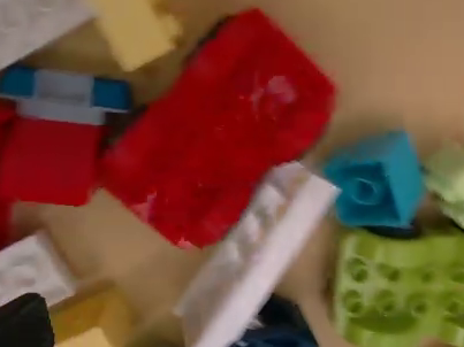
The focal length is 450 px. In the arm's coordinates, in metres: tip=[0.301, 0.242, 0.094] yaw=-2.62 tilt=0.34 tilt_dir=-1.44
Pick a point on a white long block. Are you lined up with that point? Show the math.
White long block: at (255, 271)
Going straight down, the gripper lands at: (239, 206)
Gap right in the picture ~ 0.005 m
Gap up in the picture ~ -0.027 m
Picture right, in the arm's axes = (cos(yaw), sin(yaw)) = (cos(-2.62), sin(-2.62)) = (-0.867, -0.498)
Picture up, in the arm's axes = (-sin(yaw), cos(yaw)) = (0.498, -0.867)
Move = gap right * picture right + gap up * picture up = 0.005 * (-0.867, -0.498) + (-0.027) * (0.498, -0.867) = (-0.018, 0.021) m
Goal = tip + move = (0.301, 0.242) + (-0.018, 0.021) = (0.283, 0.263) m
Length of the move = sqrt((-0.018)**2 + 0.021**2) = 0.028 m
Lined up (within 0.02 m)? 0.028 >= 0.02, so no
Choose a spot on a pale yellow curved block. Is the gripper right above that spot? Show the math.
Pale yellow curved block: at (127, 2)
Going straight down, the gripper lands at: (239, 206)
Gap right in the picture ~ -0.040 m
Gap up in the picture ~ 0.079 m
Picture right, in the arm's axes = (cos(yaw), sin(yaw)) = (cos(-2.62), sin(-2.62)) = (-0.867, -0.498)
Picture up, in the arm's axes = (-sin(yaw), cos(yaw)) = (0.498, -0.867)
Move = gap right * picture right + gap up * picture up = -0.040 * (-0.867, -0.498) + 0.079 * (0.498, -0.867) = (0.074, -0.049) m
Goal = tip + move = (0.301, 0.242) + (0.074, -0.049) = (0.375, 0.193) m
Length of the move = sqrt(0.074**2 + (-0.049)**2) = 0.089 m
Lined up (within 0.02 m)? 0.089 >= 0.02, so no
